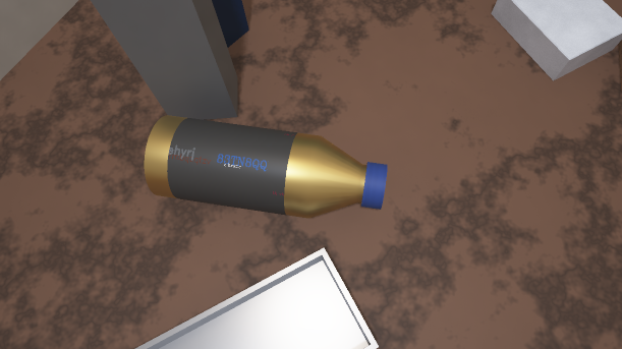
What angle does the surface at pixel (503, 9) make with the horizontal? About 90°
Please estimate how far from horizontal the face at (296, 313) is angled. About 0°
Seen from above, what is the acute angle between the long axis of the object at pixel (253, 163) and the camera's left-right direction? About 10°
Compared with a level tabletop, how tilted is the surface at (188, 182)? About 55°
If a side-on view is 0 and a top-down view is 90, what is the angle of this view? About 66°
